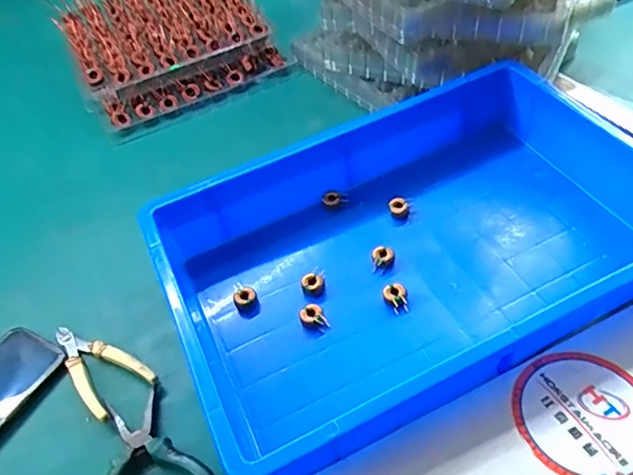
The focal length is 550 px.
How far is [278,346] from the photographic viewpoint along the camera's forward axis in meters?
0.492

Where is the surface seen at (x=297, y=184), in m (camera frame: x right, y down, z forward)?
(-0.019, -0.056, 0.576)

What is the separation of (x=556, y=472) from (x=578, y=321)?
12.8 centimetres

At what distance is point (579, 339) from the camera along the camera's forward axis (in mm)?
432

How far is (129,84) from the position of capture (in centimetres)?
74.2

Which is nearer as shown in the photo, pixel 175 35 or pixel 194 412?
pixel 194 412

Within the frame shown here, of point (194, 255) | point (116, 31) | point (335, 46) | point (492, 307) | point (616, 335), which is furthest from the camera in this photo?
point (116, 31)

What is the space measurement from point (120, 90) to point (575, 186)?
22.92 inches

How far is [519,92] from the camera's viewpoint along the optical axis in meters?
0.602

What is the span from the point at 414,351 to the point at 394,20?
0.363 m

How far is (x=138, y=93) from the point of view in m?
0.755

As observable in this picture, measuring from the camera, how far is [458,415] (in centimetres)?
40.4

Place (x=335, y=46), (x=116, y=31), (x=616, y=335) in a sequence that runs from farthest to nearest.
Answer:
(x=116, y=31) → (x=335, y=46) → (x=616, y=335)

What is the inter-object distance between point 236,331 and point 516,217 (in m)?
0.306

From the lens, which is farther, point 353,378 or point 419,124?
point 419,124

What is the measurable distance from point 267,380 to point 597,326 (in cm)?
27.5

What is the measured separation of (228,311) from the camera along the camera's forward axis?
1.690ft

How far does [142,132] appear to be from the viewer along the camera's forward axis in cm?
73.0

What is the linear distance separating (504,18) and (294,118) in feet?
1.234

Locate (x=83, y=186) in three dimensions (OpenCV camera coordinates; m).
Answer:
(-0.348, -0.076, 0.815)

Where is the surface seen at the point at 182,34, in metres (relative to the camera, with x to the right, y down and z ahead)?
(-0.193, -0.291, 0.785)

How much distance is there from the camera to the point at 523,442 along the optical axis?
38.0 cm

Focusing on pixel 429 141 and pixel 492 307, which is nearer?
pixel 492 307
